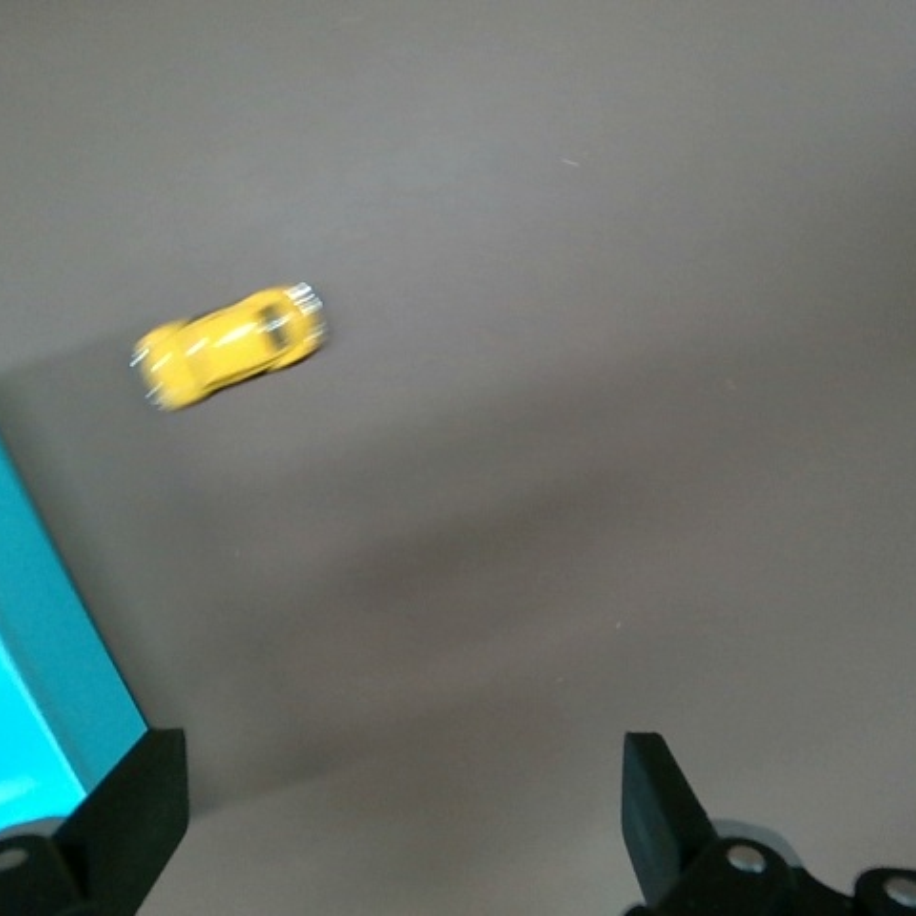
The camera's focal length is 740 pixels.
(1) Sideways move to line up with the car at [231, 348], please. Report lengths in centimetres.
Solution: 12.8 left
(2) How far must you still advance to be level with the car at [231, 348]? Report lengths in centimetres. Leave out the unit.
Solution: 30.4
